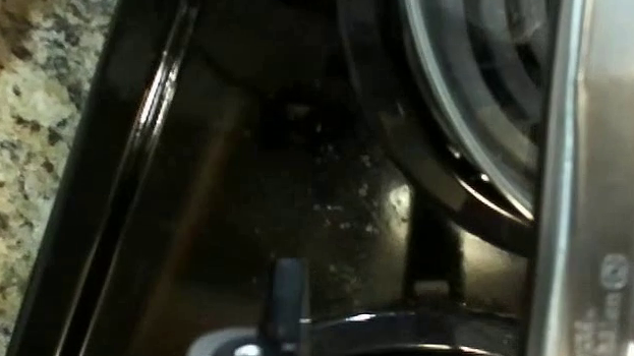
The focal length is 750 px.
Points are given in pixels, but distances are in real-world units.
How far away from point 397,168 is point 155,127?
0.078 metres

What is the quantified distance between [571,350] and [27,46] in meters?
0.238

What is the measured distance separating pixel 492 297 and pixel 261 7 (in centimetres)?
12.4

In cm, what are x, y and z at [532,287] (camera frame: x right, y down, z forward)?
(4.0, 2.0, 13.4)

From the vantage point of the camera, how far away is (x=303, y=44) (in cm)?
23.4

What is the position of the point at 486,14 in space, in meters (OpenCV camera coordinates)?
(0.050, -0.048, 0.219)

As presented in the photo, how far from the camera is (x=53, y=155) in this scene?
0.303m

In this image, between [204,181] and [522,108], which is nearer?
[522,108]

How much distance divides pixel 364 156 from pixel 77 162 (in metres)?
0.090

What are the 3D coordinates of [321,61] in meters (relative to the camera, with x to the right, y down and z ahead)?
(0.002, -0.036, 0.236)

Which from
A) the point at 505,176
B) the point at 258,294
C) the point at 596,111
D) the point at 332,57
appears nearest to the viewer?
the point at 596,111

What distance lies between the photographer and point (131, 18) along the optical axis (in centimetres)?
22.7

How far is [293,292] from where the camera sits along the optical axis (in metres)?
0.141

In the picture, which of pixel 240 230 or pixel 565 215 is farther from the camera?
pixel 240 230

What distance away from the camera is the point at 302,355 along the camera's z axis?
12.7 cm

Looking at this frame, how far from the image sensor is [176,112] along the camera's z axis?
240 millimetres

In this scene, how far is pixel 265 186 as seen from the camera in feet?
0.809

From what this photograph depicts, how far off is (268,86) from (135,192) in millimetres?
56

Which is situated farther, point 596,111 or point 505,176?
point 505,176

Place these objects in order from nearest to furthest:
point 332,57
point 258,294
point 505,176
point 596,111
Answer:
1. point 596,111
2. point 505,176
3. point 332,57
4. point 258,294

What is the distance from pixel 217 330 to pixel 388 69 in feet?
0.350

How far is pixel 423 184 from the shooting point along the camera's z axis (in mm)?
243

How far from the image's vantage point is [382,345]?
9.98 inches
